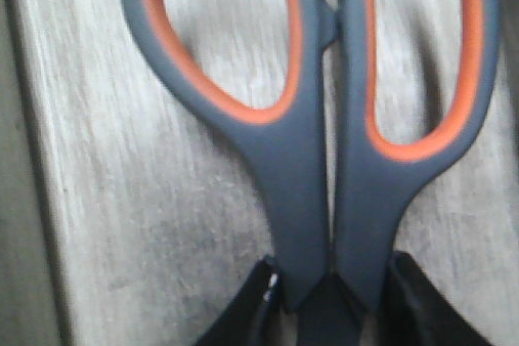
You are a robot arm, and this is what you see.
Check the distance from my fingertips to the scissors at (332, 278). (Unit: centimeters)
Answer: About 0.7 centimeters from the scissors at (332, 278).
